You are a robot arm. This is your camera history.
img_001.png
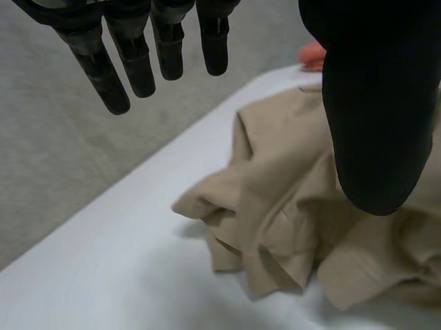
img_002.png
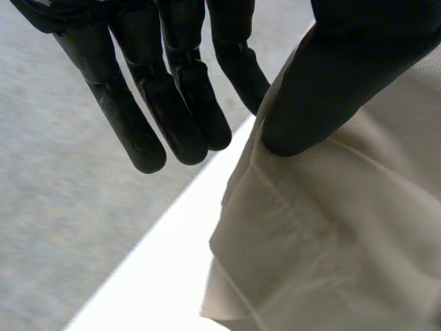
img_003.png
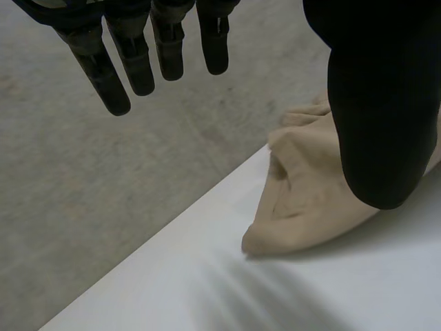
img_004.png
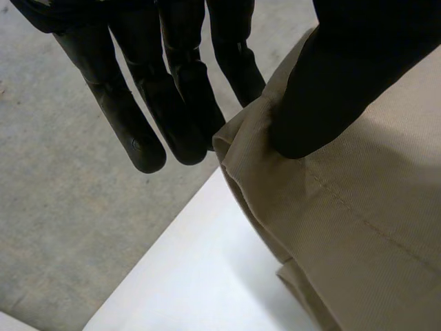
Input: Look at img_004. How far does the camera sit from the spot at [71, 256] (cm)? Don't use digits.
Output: Fifty-five centimetres.
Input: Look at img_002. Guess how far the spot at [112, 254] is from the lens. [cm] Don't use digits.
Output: Sixty-four centimetres.
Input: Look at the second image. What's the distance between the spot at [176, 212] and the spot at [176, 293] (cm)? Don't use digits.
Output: Twenty-three centimetres.
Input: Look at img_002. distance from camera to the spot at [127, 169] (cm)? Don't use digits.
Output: Sixty-four centimetres.
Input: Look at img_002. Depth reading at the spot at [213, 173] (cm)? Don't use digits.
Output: Sixty-seven centimetres.
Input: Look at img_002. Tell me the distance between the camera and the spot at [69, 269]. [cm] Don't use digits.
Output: Sixty centimetres.
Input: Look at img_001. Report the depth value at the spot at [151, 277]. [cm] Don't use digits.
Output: Thirty-four centimetres.
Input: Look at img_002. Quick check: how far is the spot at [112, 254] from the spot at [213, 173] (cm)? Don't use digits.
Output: Thirty-one centimetres.
